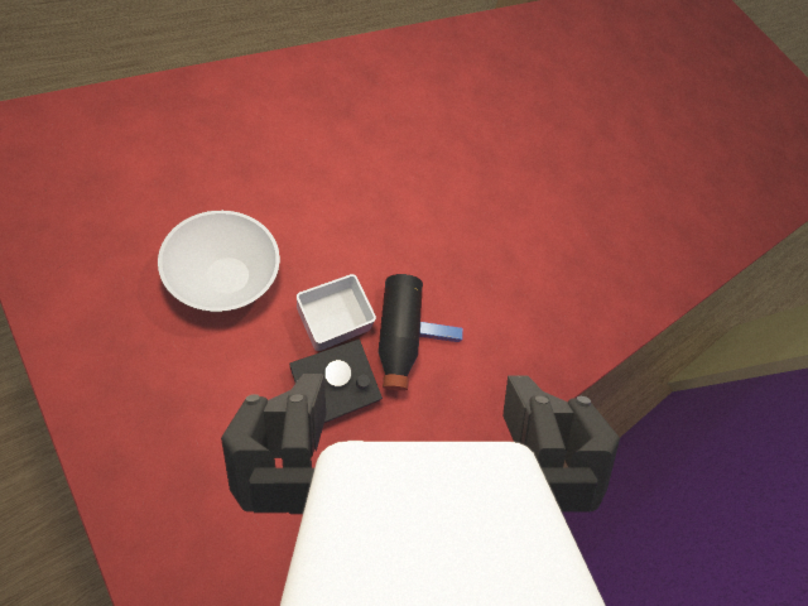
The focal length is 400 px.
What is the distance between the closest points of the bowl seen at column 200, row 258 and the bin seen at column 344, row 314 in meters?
~0.03 m
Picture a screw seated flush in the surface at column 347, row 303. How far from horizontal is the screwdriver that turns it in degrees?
~90 degrees
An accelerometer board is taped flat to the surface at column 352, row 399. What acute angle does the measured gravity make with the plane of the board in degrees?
~90 degrees
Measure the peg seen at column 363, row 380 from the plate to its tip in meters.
~0.02 m
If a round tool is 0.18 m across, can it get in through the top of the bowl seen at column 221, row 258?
no
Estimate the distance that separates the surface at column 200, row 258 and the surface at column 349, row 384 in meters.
~0.24 m
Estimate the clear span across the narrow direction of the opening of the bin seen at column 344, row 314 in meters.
~0.06 m
